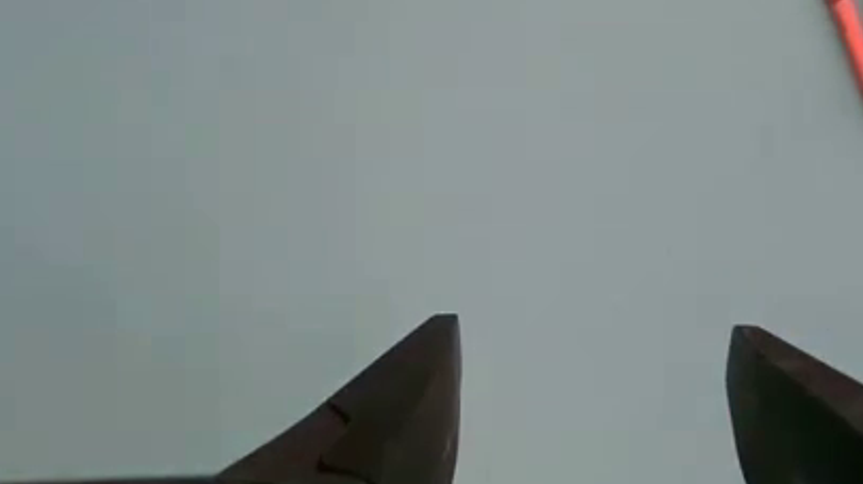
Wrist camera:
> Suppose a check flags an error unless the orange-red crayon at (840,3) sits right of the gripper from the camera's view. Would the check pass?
Yes.
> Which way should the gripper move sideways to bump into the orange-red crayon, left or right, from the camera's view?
Right.
